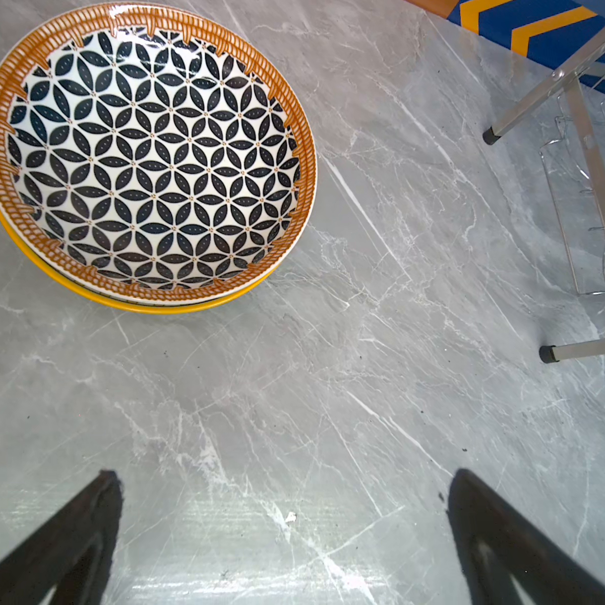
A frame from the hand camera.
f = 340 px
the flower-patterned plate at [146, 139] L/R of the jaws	left
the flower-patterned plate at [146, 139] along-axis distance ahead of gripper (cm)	21.0
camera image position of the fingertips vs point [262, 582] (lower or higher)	higher
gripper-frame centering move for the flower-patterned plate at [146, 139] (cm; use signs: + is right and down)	-10.5, -7.2
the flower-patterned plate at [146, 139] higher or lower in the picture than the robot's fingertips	higher
